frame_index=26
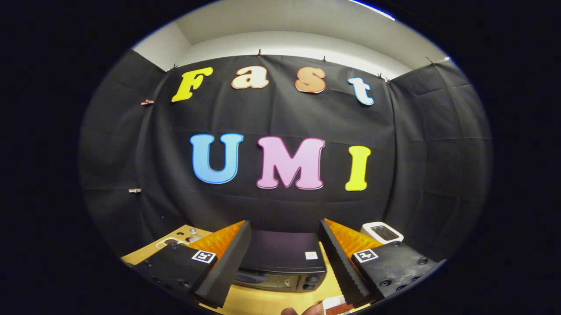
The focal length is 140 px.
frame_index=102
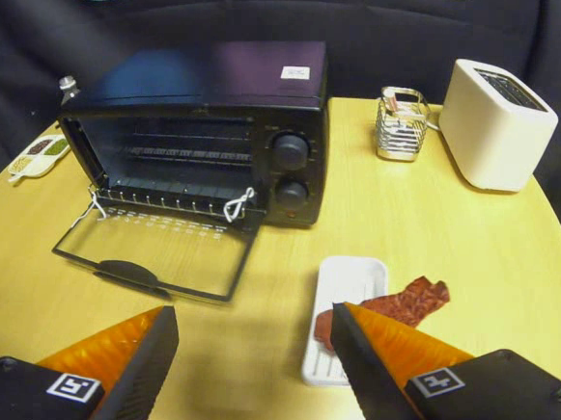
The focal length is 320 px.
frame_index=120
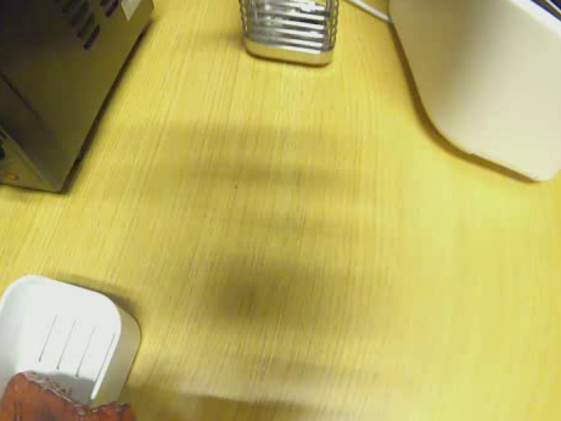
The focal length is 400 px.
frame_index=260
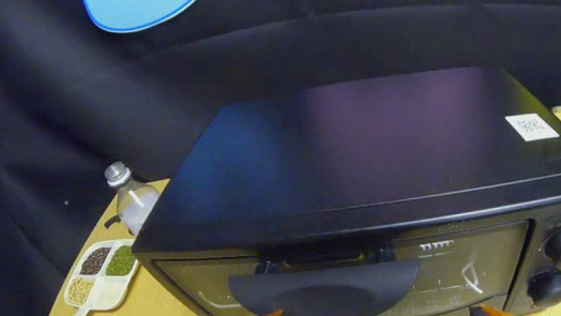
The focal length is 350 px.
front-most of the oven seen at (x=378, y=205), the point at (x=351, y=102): the oven seen at (x=378, y=205)
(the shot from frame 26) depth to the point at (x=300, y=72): 810 mm
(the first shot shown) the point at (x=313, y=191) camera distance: 739 mm
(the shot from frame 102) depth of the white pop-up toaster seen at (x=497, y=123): 336 mm
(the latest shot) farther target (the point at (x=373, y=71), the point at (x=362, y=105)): the point at (x=373, y=71)
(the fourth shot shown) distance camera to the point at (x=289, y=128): 288 mm
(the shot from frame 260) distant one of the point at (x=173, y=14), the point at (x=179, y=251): the point at (x=173, y=14)
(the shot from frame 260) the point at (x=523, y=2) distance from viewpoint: 535 mm
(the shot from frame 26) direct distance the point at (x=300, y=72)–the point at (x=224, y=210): 1121 mm
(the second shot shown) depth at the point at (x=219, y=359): 292 mm
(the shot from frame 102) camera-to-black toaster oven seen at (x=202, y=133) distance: 469 mm
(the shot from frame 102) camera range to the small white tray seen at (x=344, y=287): 324 mm
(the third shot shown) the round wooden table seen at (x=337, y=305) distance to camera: 230 mm
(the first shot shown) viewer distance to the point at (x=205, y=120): 733 mm
